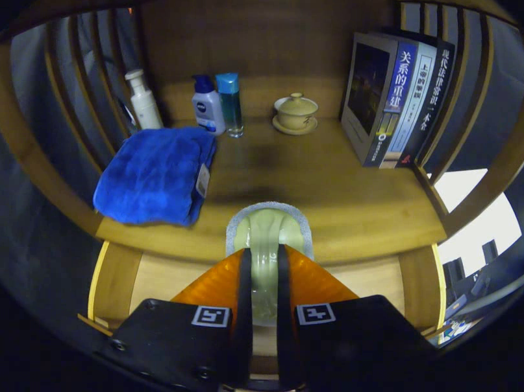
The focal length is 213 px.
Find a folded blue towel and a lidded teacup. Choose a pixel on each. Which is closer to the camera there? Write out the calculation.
Folded blue towel: pixel (154, 175), depth ≈ 26.6 cm
Lidded teacup: pixel (296, 114), depth ≈ 37.1 cm
Comparison: 26.6 < 37.1
Answer: folded blue towel
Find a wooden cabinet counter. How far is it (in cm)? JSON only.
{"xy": [337, 184], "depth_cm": 31.9}
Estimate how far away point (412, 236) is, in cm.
23.1
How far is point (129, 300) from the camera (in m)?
0.254
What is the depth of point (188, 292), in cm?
7.9
